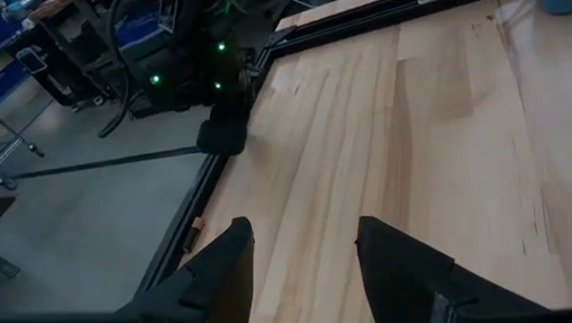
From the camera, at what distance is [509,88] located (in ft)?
1.417

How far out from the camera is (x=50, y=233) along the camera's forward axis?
7.700 feet

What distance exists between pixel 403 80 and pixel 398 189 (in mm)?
198

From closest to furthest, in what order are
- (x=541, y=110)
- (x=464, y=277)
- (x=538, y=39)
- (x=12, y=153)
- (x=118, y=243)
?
(x=464, y=277), (x=541, y=110), (x=538, y=39), (x=118, y=243), (x=12, y=153)

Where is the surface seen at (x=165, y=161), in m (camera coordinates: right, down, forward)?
(-0.795, 0.000, 2.363)

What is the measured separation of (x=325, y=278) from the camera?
1.172 feet

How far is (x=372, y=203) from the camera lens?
39.8 cm

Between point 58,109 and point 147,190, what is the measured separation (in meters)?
2.836

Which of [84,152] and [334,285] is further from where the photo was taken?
[84,152]

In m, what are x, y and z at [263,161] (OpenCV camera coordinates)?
(-0.033, 0.000, 0.528)

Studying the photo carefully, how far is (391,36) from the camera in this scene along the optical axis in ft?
2.033

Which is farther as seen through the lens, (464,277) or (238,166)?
(238,166)

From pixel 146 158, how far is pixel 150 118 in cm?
56.4

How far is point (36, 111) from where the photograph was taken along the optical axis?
14.046ft

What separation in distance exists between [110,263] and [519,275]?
1.981 m

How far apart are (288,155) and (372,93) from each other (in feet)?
0.495

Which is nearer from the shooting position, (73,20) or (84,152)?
(84,152)

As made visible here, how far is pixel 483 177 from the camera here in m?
0.365

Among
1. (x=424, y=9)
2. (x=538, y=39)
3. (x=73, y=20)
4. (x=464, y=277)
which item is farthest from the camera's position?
(x=73, y=20)

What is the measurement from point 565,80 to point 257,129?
1.297ft

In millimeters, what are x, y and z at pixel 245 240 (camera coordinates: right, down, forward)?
(-10, 19, 87)

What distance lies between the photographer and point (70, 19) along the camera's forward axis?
3331 millimetres

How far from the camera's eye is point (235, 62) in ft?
1.458
